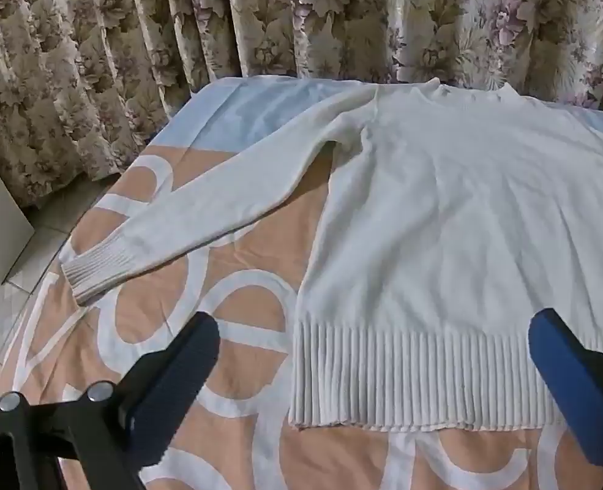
the depth at point [462, 285] (inches)? Roughly is fine.
=> around 13 inches
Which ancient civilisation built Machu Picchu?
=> The Inca
Quick one: point [77, 30] or the sweater at [463, 241], which is farther out from the camera?
=> point [77, 30]
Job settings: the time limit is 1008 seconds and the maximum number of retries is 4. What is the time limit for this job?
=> The time limit is 1008 seconds.
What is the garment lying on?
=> A patterned cloth, like a bedsheet
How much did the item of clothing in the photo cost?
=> I can't tell its price from the photo.
whats closer to the camera point [474, 125] or point [557, 51]
=> point [474, 125]
Please compute the straight-line distance between point [474, 125] and the sweater at [463, 241]. (in inches) Roughly is fine.
=> around 9 inches
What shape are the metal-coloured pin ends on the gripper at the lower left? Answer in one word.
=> Round
